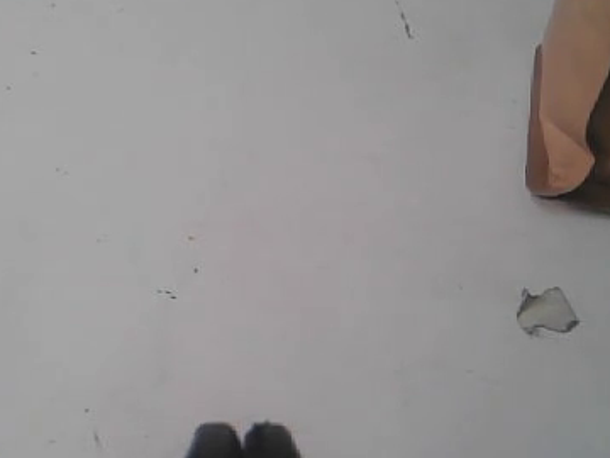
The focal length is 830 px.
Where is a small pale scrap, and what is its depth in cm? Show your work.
Pixel: (546, 309)
Endpoints: (517, 312), (573, 309)
Span in pixels = sqrt((573 - 517)^2 + (312 - 309)^2) = 56 px
Actual span: about 1.9 cm
Distance from the camera = focal length * actual span / span in pixels = 830 * 1.9 / 56 = 28.2 cm
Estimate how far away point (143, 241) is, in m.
0.337
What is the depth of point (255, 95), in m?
0.409
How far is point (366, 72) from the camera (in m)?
0.417
